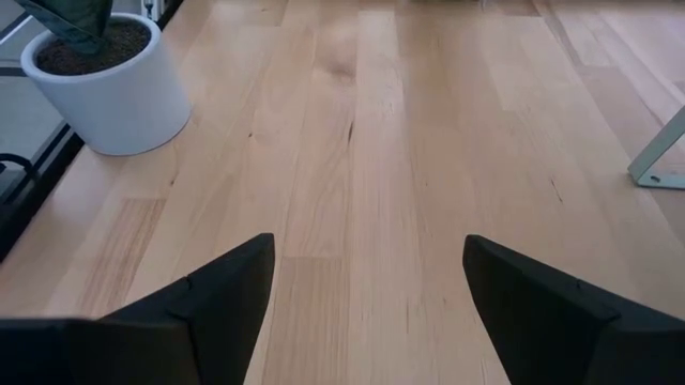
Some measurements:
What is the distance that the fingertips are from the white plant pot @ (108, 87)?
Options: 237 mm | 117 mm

237 mm

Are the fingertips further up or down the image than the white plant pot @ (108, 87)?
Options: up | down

down

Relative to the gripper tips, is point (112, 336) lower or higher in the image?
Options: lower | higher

lower

